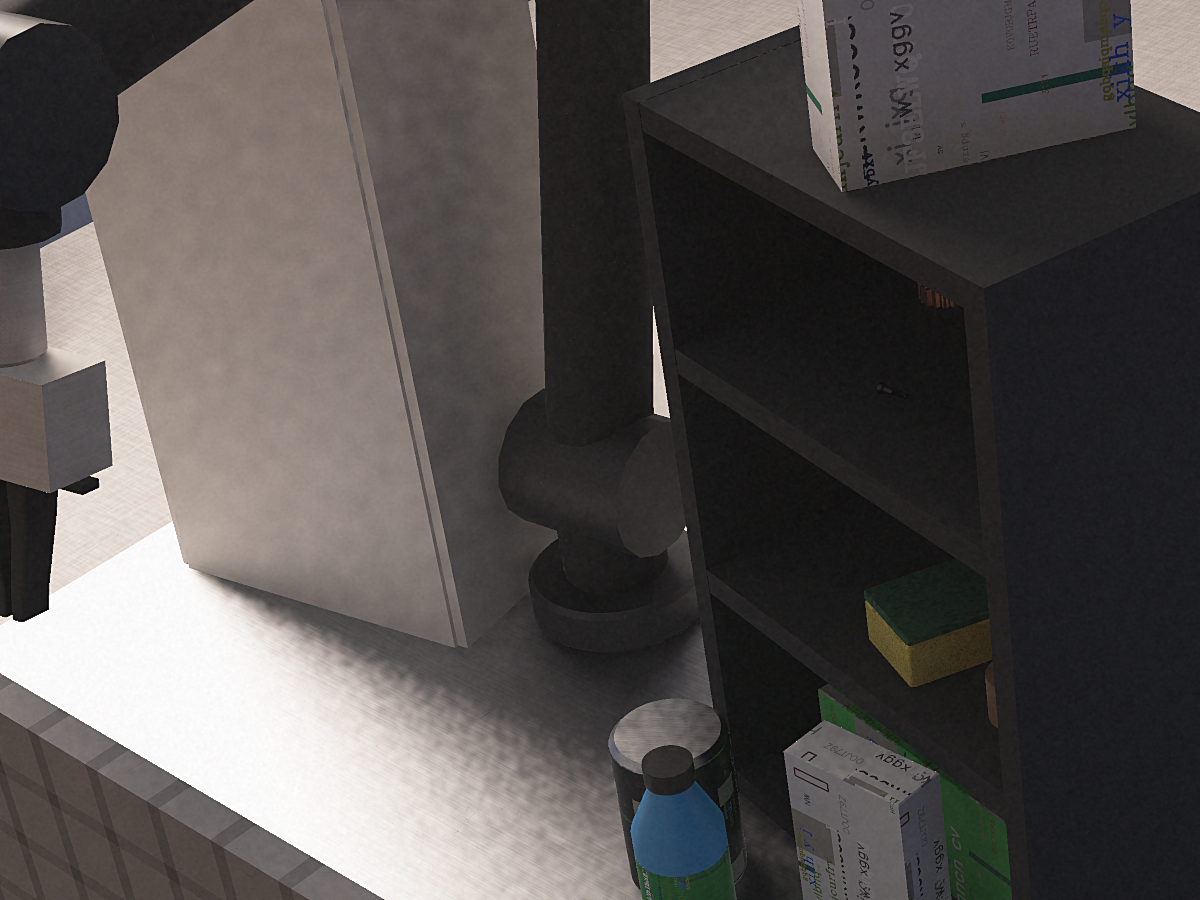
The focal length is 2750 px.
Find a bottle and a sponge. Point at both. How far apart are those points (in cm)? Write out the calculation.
Bottle: at (679, 833), depth ~ 158.1 cm
Sponge: at (931, 622), depth ~ 156.3 cm
Difference across the image ~ 18.8 cm
Depth difference = 158.1 - 156.3 = 1.8 cm
Distance = sqrt(difference across the image**2 + depth difference**2) = sqrt(18.8**2 + 1.8**2) = 18.9 cm
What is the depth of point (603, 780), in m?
1.826
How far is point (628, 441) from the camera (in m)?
1.879
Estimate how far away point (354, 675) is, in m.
1.969
